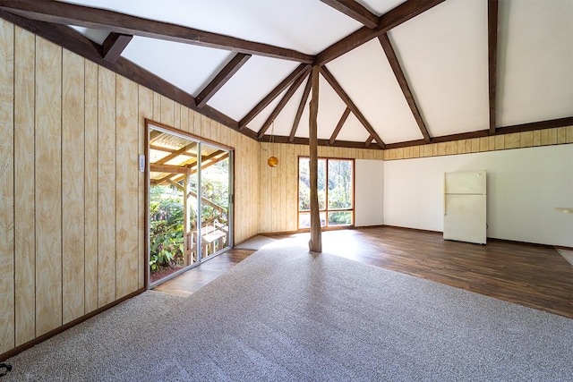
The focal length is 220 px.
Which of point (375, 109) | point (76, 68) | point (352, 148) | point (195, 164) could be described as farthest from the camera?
point (352, 148)

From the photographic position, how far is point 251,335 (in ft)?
5.98

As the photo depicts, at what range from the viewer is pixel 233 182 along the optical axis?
15.8ft

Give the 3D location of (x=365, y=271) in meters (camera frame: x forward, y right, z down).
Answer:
(3.25, 1.15, 1.17)

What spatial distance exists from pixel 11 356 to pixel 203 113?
338 cm

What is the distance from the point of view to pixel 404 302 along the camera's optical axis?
236 cm

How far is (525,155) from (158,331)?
6984mm

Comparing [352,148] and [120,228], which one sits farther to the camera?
[352,148]

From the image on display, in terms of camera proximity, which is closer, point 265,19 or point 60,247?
point 60,247

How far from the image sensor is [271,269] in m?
3.33

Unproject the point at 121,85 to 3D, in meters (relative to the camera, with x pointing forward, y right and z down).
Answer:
(2.38, -1.76, -1.13)

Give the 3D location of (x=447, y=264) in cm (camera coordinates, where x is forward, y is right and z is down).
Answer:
(356, 256, 117)

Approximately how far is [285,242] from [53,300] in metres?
3.70

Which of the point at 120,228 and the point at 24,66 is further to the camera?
the point at 120,228

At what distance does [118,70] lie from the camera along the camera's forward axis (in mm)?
2340

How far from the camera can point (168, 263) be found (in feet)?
10.5

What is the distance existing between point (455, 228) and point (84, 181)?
21.6 ft

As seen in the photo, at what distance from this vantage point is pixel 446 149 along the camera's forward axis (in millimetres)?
5801

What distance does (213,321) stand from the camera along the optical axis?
2018mm

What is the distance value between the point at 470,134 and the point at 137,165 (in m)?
6.83

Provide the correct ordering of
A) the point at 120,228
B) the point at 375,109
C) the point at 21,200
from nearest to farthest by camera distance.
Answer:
the point at 21,200 → the point at 120,228 → the point at 375,109

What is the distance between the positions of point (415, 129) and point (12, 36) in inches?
271

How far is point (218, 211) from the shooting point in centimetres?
448
